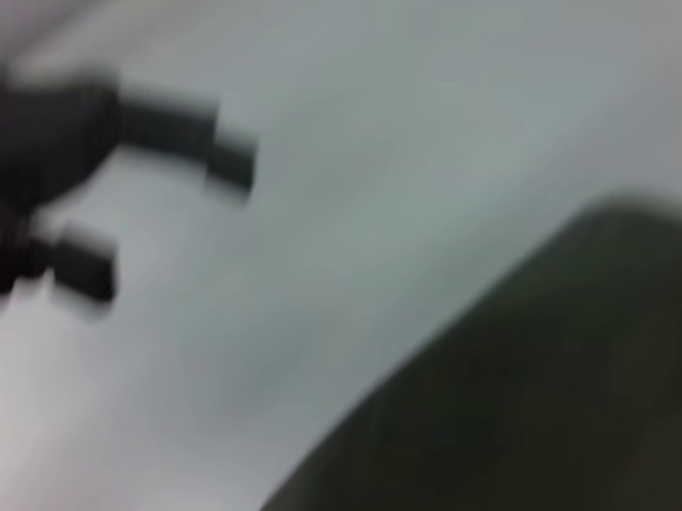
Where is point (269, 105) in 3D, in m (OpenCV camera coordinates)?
(-0.047, -0.100, 0.546)

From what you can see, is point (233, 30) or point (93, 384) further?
point (233, 30)

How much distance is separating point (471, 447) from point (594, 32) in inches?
10.11

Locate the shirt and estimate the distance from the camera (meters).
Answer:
(568, 413), 0.326 meters

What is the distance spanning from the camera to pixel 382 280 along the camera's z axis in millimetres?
408

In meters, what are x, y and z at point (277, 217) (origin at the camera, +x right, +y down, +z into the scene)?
(-0.036, -0.022, 0.472)

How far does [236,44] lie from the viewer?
60.7 cm

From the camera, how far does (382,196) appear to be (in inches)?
17.52

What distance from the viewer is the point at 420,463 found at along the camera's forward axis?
1.094ft

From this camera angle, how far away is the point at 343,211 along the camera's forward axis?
17.72 inches

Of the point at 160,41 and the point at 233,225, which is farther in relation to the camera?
the point at 160,41

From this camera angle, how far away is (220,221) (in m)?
0.493

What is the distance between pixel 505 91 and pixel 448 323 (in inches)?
6.07

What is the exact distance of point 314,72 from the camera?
55.0 cm

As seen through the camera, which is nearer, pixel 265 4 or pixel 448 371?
pixel 448 371

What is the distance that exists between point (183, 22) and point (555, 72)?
1.077 feet

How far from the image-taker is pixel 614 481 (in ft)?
0.996

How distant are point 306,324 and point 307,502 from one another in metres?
0.096
